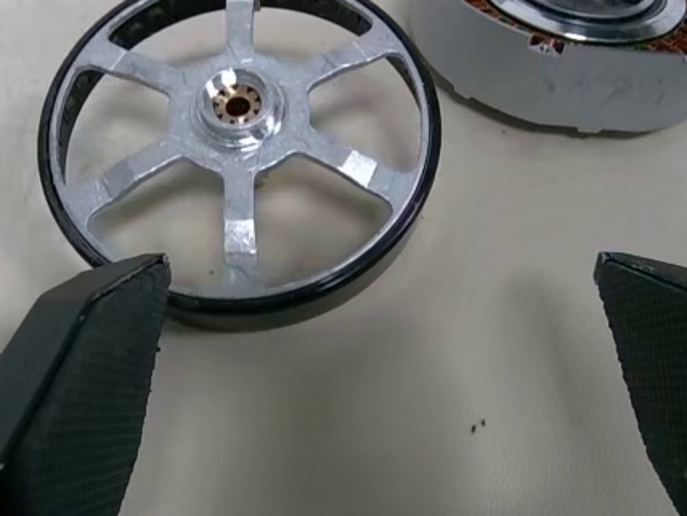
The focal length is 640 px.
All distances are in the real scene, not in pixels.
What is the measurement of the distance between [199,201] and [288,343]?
0.140 ft

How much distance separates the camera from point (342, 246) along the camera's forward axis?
0.141 m

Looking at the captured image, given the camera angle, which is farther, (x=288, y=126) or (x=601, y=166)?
(x=601, y=166)

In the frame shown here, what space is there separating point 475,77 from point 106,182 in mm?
96

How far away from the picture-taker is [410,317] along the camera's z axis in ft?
0.430

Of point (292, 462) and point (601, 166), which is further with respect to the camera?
point (601, 166)

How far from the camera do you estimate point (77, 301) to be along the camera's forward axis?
74 millimetres

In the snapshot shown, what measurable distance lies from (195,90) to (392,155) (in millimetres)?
52

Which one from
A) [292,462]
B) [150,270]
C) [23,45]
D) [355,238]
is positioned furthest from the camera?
[23,45]

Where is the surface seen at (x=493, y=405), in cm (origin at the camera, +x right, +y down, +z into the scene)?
(2.8, 2.8, 12.1)

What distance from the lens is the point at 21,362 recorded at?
65mm

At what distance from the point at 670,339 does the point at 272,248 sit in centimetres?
8.3

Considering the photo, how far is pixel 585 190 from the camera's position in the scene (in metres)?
0.156

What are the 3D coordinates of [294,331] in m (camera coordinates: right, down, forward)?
(-0.010, 0.015, 0.129)

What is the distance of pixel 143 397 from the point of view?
0.295 feet

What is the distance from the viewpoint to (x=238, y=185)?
0.407 feet

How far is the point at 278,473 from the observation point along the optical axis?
11.2cm

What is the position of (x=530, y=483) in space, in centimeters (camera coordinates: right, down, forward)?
(3.3, 4.0, 11.4)

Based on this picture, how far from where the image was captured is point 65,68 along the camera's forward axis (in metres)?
0.133

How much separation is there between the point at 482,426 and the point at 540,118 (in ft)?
0.276

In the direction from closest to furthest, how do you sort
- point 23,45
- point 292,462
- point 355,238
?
point 292,462 → point 355,238 → point 23,45

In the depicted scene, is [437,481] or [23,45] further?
[23,45]

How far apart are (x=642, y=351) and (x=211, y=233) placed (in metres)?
0.091
